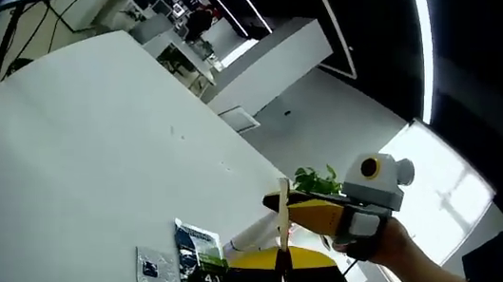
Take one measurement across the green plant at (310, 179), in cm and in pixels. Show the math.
Actual size ≈ 25.1 cm
Endpoints: (295, 179), (335, 179)
Apparent size = 335 − 295 = 40 px
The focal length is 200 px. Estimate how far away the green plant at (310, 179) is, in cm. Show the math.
Distance from the camera = focal length × actual size ÷ apparent size = 200 × 25.1 ÷ 40 = 125.5 cm
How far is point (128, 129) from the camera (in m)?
0.367
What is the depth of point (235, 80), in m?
2.766
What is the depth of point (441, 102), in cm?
196.9
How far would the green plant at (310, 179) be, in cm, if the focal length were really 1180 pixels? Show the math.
Distance from the camera = focal length × actual size ÷ apparent size = 1180 × 25.1 ÷ 40 = 740.5 cm
